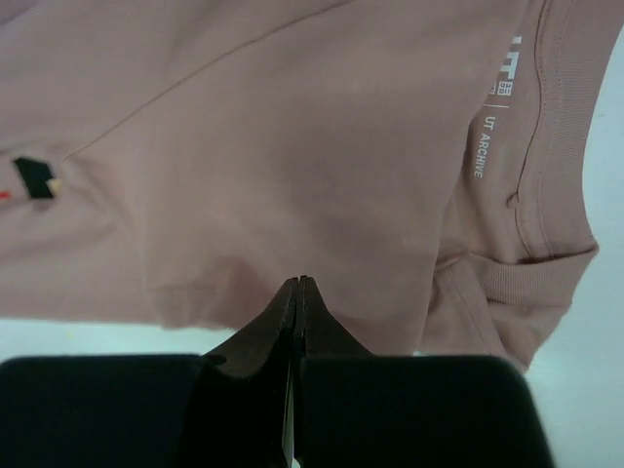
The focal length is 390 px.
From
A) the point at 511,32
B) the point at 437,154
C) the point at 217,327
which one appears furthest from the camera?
the point at 217,327

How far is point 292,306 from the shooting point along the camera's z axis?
0.113 m

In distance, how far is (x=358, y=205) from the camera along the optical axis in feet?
0.634

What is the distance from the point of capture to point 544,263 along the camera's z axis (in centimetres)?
18.0

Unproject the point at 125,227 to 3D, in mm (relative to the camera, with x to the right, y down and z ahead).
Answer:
(-113, -6, 230)

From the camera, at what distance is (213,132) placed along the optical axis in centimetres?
19.0

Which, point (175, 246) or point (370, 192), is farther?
point (175, 246)

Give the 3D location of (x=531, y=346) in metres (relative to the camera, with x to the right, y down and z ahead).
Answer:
(0.111, 0.056, 0.195)

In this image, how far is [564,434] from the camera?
235mm

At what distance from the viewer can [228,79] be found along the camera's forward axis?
176 mm

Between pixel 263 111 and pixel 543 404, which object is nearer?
pixel 263 111

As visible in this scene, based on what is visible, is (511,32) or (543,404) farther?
(543,404)

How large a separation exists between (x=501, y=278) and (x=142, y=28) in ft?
0.677

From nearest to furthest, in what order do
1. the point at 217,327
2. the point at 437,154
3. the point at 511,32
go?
the point at 511,32 < the point at 437,154 < the point at 217,327

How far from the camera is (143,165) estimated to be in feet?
0.675

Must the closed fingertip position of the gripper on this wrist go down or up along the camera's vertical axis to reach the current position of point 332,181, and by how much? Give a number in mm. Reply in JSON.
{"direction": "up", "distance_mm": 46}

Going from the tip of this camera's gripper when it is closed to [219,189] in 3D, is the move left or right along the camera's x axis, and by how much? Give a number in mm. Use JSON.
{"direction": "left", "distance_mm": 45}

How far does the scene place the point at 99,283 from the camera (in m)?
0.257

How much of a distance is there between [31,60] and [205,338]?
18.6cm

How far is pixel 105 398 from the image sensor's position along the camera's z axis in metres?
0.032

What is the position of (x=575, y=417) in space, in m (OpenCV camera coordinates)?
(0.156, 0.108, 0.227)

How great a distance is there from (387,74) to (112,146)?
0.147m

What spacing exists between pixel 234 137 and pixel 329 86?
5.3 cm

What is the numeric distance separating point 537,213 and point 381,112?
85 millimetres

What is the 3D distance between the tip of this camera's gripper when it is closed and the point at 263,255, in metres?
0.073

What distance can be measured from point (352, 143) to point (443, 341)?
11.1 centimetres

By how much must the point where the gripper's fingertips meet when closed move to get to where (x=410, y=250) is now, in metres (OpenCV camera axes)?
(0.055, -0.012, 0.047)
